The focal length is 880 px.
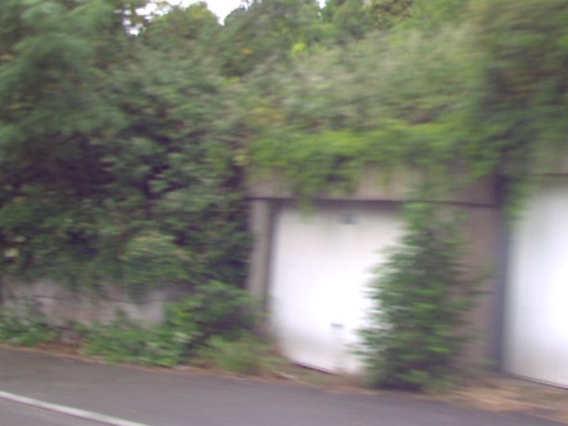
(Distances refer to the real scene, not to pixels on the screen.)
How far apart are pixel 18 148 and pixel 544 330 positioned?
7.52 metres

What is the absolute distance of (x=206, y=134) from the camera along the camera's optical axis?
12.0 meters

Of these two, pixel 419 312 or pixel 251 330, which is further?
pixel 251 330

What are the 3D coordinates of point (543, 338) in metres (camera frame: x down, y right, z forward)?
(1.25, 2.67, 8.83)

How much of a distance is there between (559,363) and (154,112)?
21.3ft

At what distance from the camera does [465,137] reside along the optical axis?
9021mm

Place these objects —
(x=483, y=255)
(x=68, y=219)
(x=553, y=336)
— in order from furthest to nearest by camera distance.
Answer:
(x=68, y=219) → (x=483, y=255) → (x=553, y=336)

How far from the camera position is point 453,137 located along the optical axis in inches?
353

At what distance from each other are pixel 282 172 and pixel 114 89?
3.63 m

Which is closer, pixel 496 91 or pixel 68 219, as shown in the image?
pixel 496 91

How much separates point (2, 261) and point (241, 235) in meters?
4.44

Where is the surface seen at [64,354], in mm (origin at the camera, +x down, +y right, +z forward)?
(1818, -2887, 11759)

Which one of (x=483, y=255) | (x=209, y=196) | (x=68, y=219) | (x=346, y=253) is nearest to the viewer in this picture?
(x=483, y=255)

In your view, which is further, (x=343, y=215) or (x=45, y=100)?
(x=45, y=100)

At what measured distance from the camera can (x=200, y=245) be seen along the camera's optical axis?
1172 cm

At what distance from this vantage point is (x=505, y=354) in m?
9.22

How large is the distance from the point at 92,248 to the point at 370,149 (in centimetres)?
504

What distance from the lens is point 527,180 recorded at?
8969 mm

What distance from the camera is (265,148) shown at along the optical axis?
11170 millimetres

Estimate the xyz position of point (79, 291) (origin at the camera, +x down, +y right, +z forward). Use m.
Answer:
(1.09, -2.87, 12.58)

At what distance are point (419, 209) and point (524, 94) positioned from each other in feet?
5.14

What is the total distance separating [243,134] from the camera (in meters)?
12.2

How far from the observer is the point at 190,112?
12.4m
